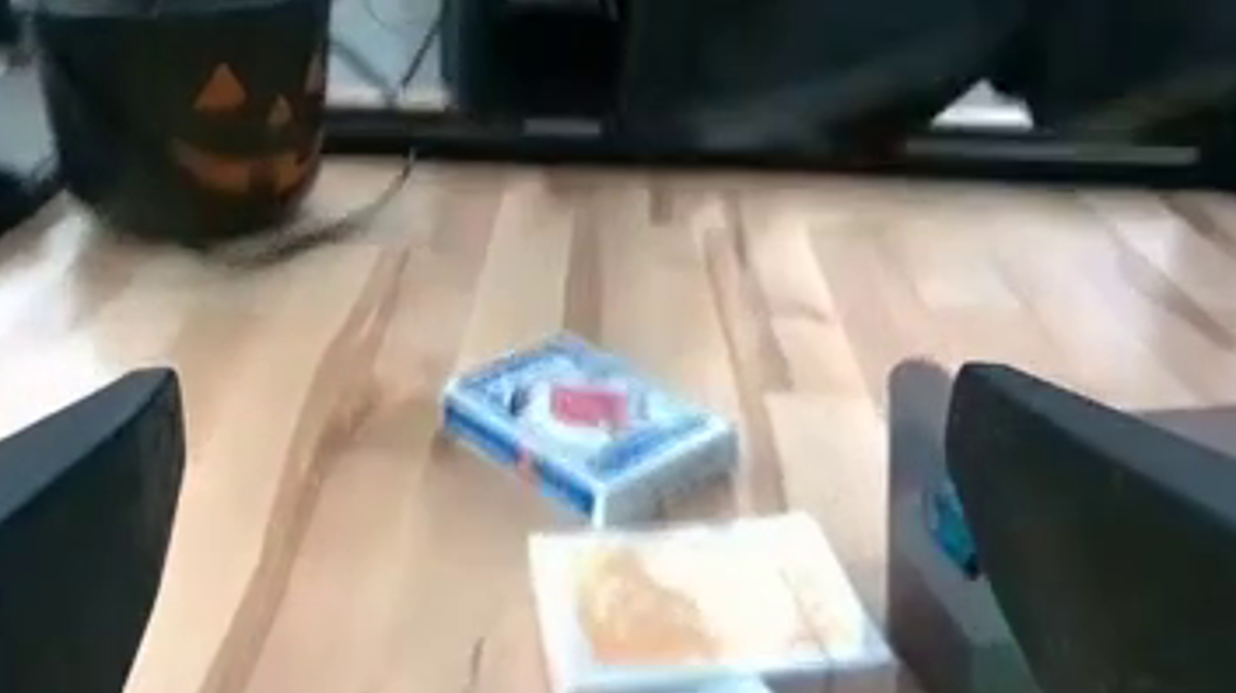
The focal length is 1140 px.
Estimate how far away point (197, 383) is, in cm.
48.0
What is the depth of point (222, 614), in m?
0.35
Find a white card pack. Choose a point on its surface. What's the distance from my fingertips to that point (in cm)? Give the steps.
Where the fingertips would meet: at (574, 411), depth: about 11.0 cm
White card pack: at (554, 411), depth: about 42.4 cm
Ahead = object depth - fingertip depth = 42.4 - 11.0 = 31.4 cm
Right of the fingertips: about 2.2 cm
Down from the fingertips: about 5.5 cm
Distance = sqrt(ahead^2 + right^2 + down^2) = sqrt(31.4^2 + 2.2^2 + 5.5^2) = 32.0 cm
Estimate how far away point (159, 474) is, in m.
0.10
